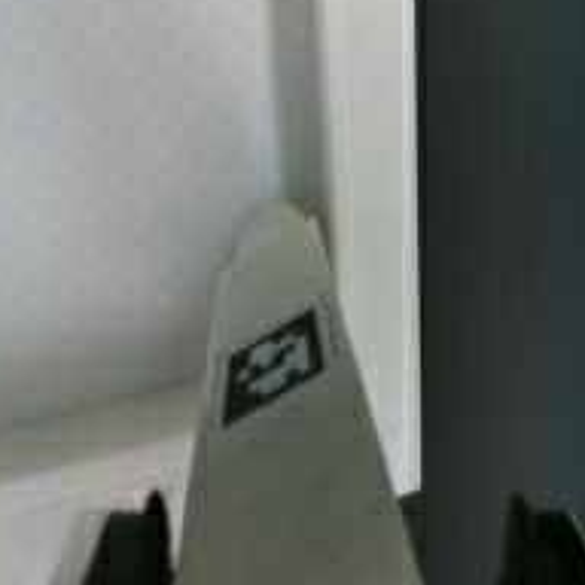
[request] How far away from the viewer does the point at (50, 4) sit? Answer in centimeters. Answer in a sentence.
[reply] The camera is 16.1 cm from the point at (50, 4).
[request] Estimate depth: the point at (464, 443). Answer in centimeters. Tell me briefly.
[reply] Somewhere near 20.7 cm.
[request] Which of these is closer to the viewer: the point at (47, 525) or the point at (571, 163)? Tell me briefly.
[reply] Should be the point at (47, 525).
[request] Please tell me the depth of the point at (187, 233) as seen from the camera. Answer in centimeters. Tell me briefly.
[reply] Around 17.8 cm.
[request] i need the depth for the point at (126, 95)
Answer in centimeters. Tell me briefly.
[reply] Around 16.8 cm.
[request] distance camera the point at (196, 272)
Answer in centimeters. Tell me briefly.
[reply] Roughly 18.0 cm from the viewpoint.
